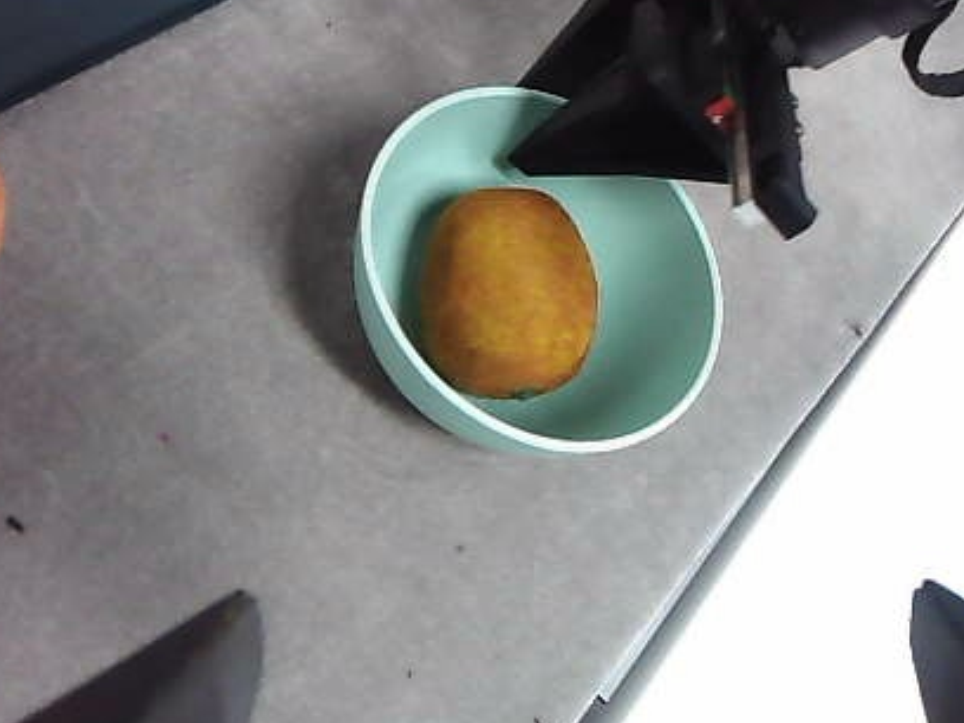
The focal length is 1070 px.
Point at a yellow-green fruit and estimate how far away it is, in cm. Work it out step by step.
Location: (511, 284)
Endpoints: (509, 190), (509, 395)
Apparent size = 395 - 190 = 205 px
Real size: about 6.6 cm
Depth = focal length * real size / apparent size = 1070 * 6.6 / 205 = 34.4 cm
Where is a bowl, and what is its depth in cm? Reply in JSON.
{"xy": [643, 379], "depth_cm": 34.7}
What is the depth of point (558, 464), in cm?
36.2
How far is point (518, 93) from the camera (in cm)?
33.9
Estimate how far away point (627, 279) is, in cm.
37.2
